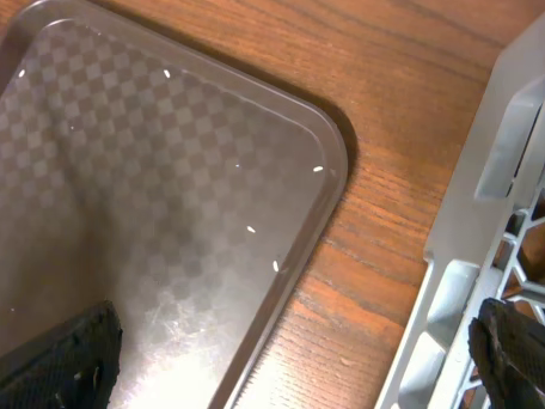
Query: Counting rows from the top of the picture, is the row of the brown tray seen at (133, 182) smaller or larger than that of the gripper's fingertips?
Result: smaller
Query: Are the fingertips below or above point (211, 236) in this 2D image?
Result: below
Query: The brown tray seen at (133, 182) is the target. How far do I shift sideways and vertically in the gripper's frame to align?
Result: 12.0 centimeters left; 4.4 centimeters down
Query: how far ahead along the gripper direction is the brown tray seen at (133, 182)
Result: ~19.7 centimeters
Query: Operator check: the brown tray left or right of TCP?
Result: left
